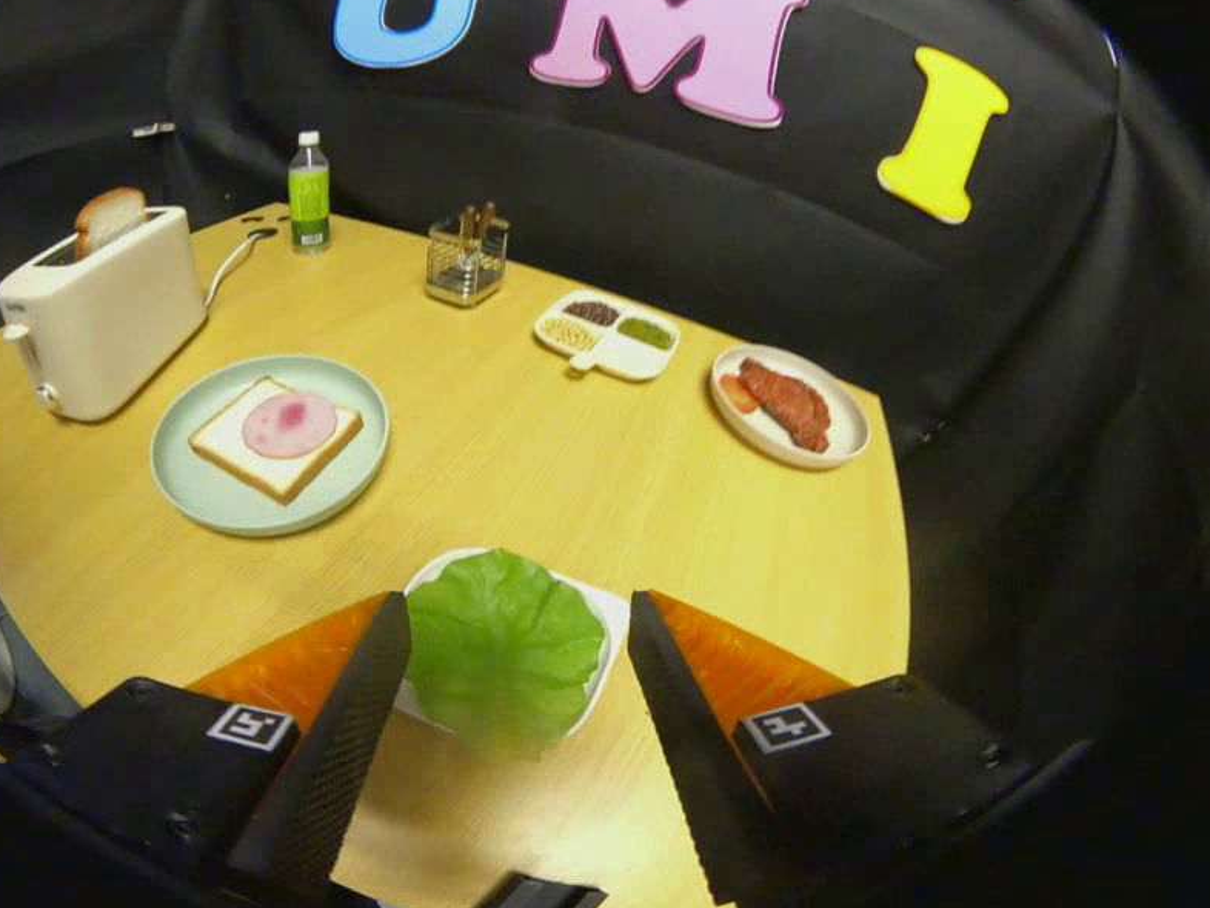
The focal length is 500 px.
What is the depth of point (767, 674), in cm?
8.8
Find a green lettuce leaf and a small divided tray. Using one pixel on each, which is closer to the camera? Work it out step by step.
Green lettuce leaf: pixel (502, 622), depth ≈ 25.4 cm
Small divided tray: pixel (591, 340), depth ≈ 56.8 cm
Depths: 25.4 < 56.8
Answer: green lettuce leaf
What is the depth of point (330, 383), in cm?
43.1
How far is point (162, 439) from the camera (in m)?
0.33
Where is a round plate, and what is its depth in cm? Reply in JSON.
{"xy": [216, 499], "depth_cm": 31.8}
